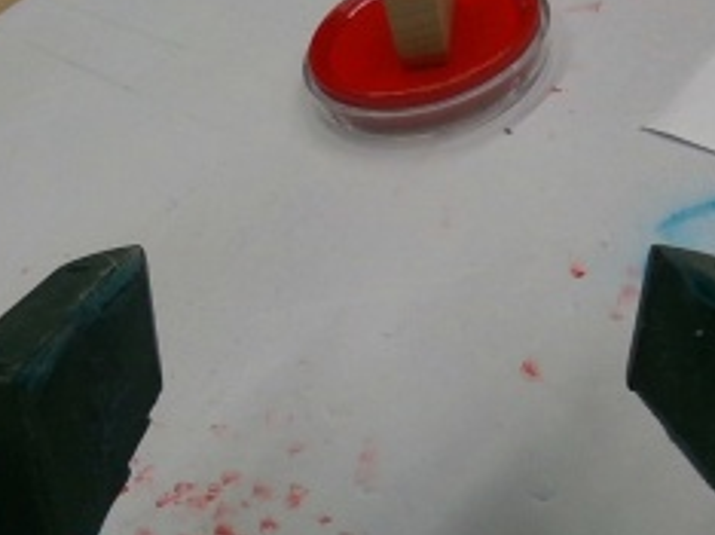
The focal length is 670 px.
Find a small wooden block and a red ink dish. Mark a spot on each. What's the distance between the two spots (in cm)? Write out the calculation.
Small wooden block: at (435, 1), depth ~ 18.2 cm
Red ink dish: at (380, 96), depth ~ 19.8 cm
Difference across the image ~ 2.5 cm
Depth difference = 19.8 - 18.2 = 1.6 cm
Total distance = sqrt(difference across the image**2 + depth difference**2) = sqrt(2.5**2 + 1.6**2) = 3.0 cm
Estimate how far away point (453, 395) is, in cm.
15.1
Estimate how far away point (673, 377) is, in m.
0.10
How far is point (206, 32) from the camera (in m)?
0.28
